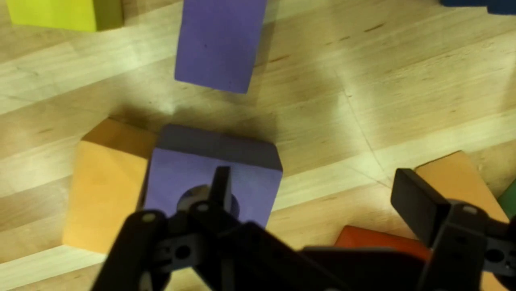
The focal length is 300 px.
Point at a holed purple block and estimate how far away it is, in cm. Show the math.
Position in the image: (193, 167)
Edges: (148, 165), (277, 189)
Size in the image = sqrt((277 - 148)**2 + (189 - 165)**2) = 131 px
Physical size ~ 7.7 cm
Depth = focal length * physical size / size in the image = 300 * 7.7 / 131 = 17.6 cm
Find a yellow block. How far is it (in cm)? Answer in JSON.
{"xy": [61, 14], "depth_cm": 13.2}
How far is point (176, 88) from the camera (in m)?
0.186
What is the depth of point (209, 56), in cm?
14.5
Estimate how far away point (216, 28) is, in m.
0.140
